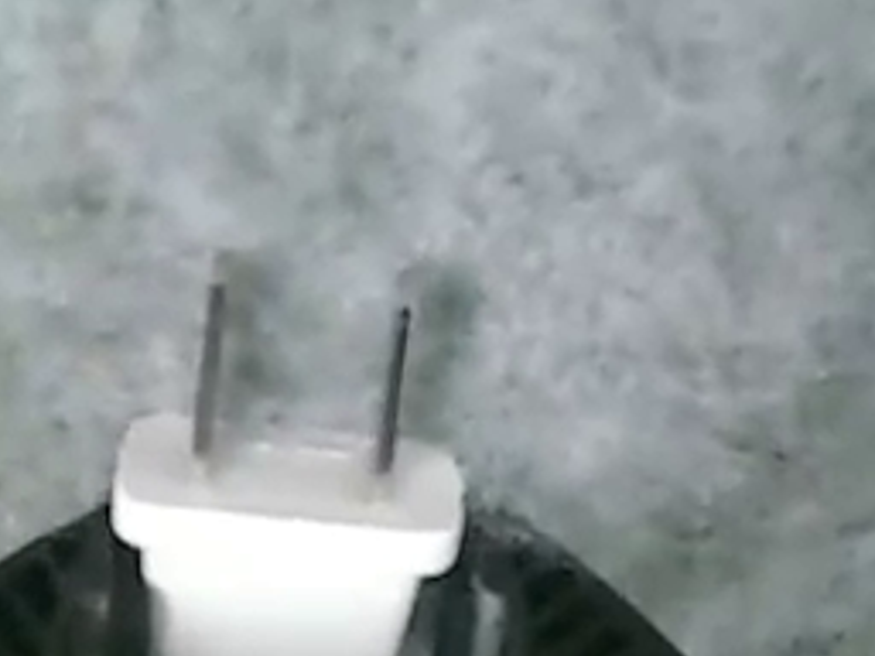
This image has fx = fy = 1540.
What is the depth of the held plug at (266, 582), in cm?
11.6
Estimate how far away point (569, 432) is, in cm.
11.8
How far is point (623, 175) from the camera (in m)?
0.109
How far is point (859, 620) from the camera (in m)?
0.125
